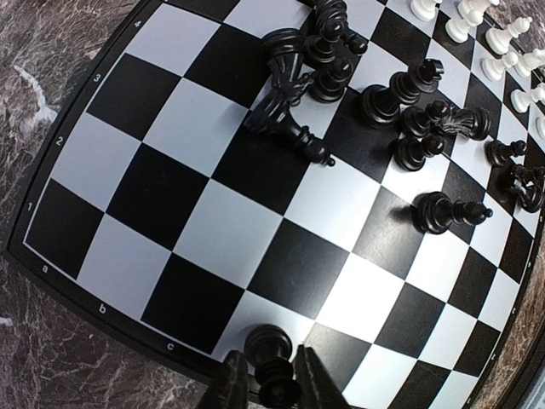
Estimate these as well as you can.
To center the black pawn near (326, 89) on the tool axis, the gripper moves 2.2 centimeters to the right and 8.5 centimeters up.
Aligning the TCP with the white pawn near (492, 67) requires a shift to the right.
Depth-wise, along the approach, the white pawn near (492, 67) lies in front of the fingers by 8.7 centimeters.
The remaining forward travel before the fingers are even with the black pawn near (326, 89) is 5.5 centimeters.
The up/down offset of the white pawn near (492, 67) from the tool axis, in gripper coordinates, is 11.2 centimeters up.
